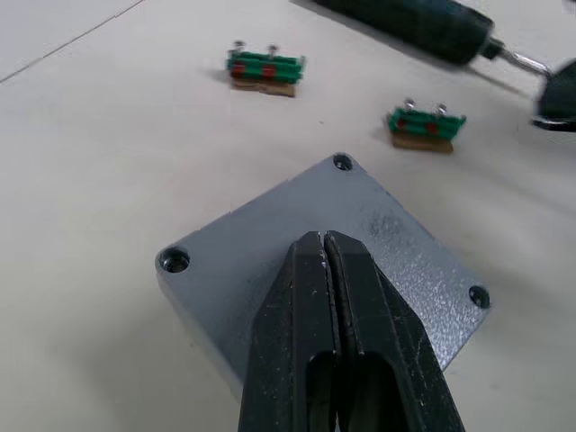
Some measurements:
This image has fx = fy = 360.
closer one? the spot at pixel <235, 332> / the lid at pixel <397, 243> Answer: The spot at pixel <235, 332> is nearer the lens.
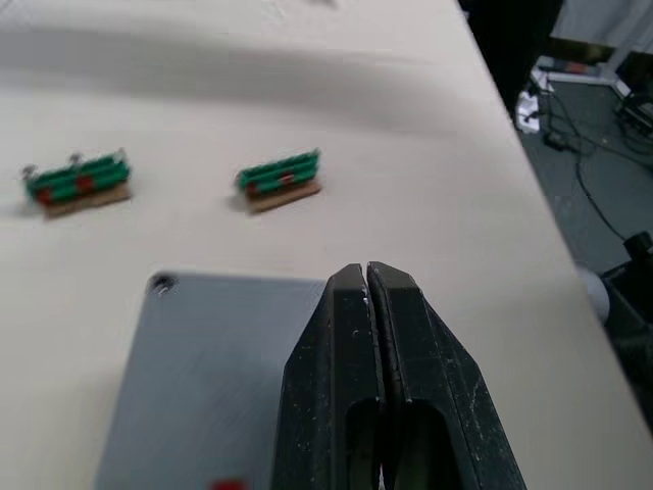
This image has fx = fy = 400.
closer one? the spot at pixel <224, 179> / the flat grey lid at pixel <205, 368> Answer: The flat grey lid at pixel <205, 368> is nearer the lens.
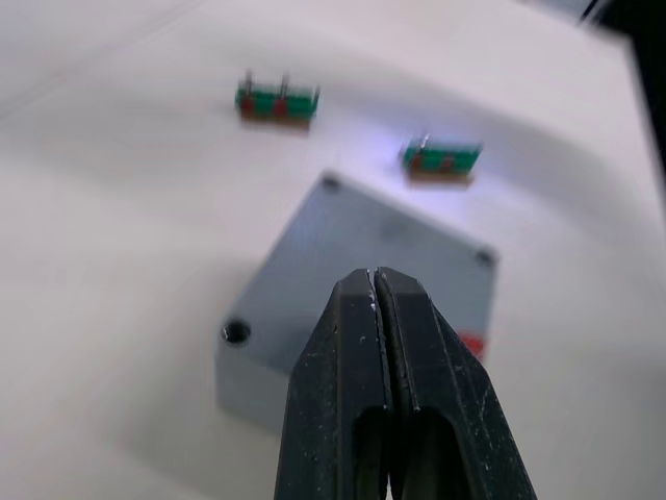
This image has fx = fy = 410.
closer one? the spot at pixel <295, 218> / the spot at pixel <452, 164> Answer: The spot at pixel <295, 218> is nearer the lens.
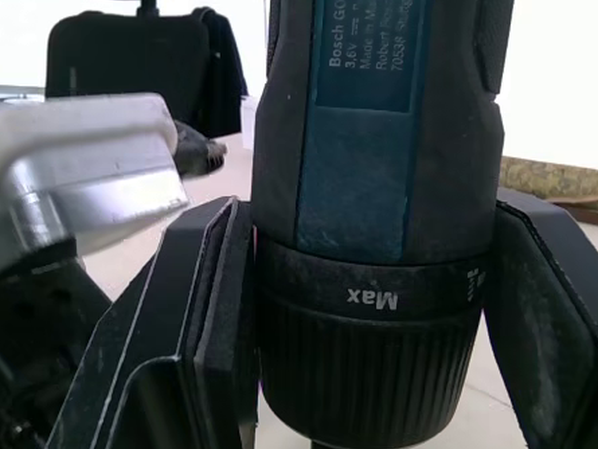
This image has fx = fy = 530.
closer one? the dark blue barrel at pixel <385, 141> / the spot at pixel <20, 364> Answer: The dark blue barrel at pixel <385, 141> is nearer the lens.
